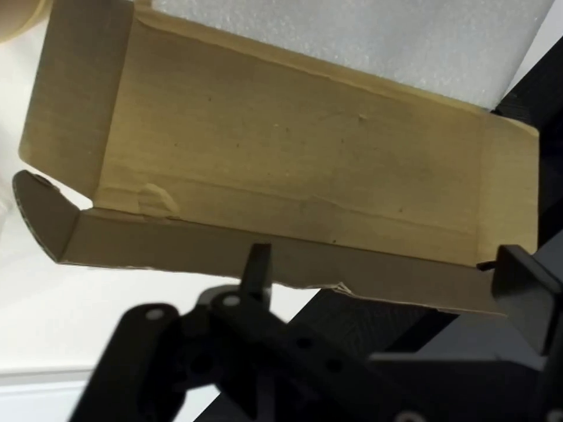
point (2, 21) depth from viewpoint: 20.7 cm
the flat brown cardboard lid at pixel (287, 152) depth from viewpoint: 27.5 cm
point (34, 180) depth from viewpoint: 21.5 cm
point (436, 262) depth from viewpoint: 31.1 cm
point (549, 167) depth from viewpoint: 139.4 cm
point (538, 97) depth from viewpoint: 125.6 cm
